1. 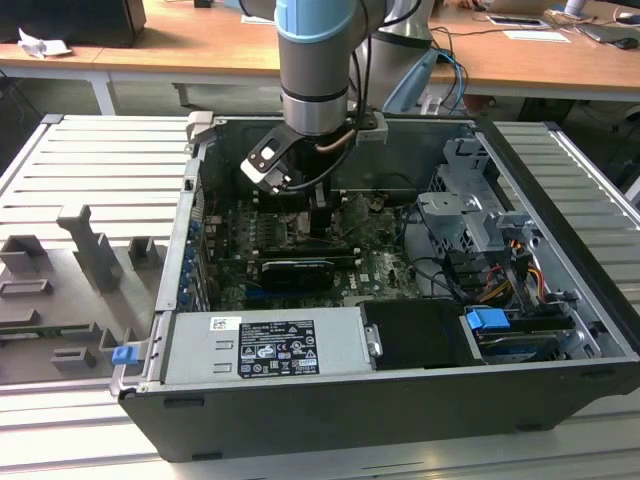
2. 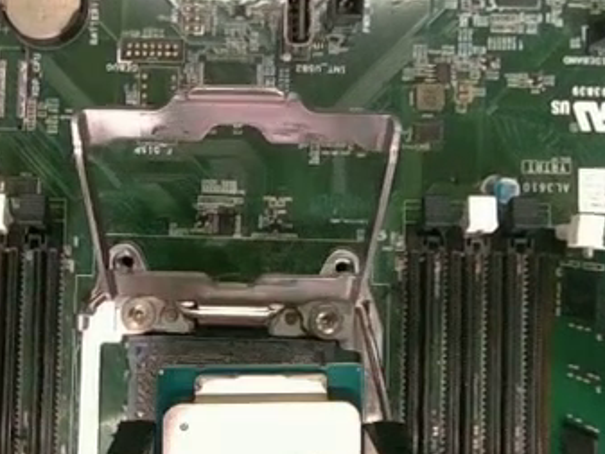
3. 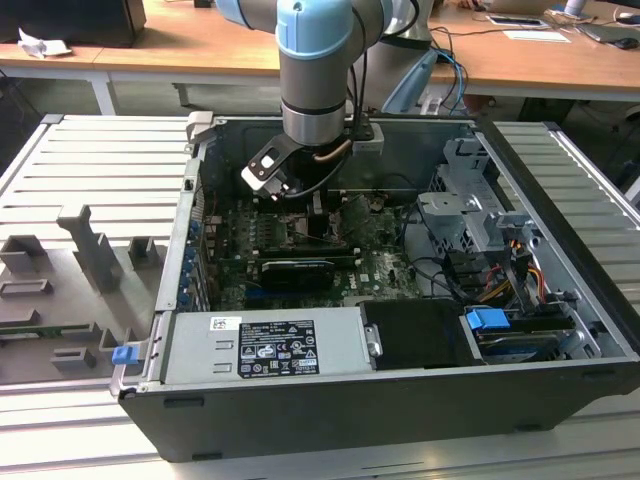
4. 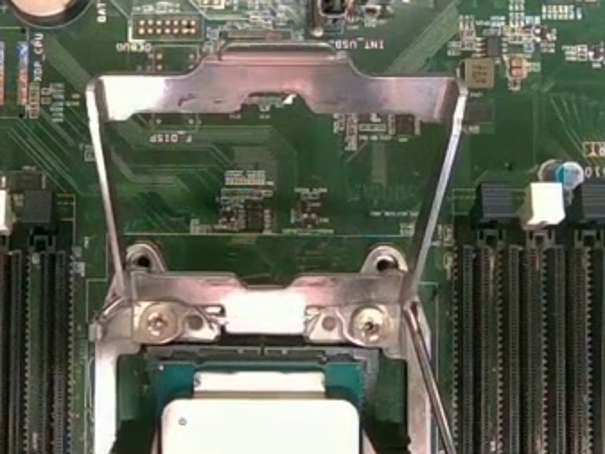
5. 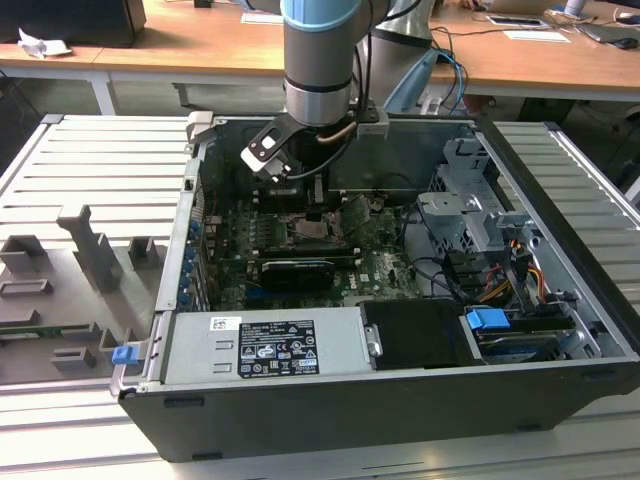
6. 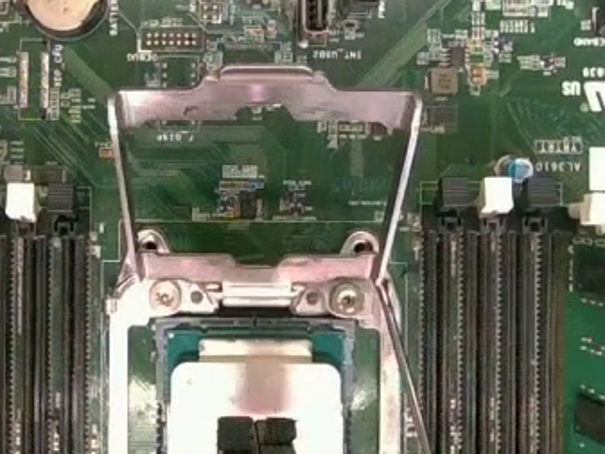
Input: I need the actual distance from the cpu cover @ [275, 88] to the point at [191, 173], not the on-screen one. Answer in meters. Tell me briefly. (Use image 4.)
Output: Best guess: 0.027 meters.
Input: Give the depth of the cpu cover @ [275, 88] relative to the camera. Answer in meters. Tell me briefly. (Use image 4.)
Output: Approximately 0.160 meters.
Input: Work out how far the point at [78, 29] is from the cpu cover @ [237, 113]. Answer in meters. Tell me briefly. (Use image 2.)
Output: About 0.047 meters, straight-line.
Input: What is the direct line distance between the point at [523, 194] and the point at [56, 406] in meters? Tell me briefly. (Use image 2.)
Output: 0.127 meters
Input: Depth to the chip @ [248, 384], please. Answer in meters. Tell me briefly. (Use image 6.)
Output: Maybe 0.180 meters.
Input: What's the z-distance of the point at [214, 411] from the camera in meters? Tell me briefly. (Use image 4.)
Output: Estimated at 0.155 meters.
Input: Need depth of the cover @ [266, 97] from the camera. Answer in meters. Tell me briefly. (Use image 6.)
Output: The cover @ [266, 97] sits about 0.184 meters away.
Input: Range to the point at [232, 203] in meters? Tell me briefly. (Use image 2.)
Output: I'd estimate 0.182 meters.
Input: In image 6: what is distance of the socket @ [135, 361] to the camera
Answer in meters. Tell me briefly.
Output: Its depth is about 0.184 meters.
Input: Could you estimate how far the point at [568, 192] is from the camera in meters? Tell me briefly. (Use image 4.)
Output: Estimated at 0.159 meters.
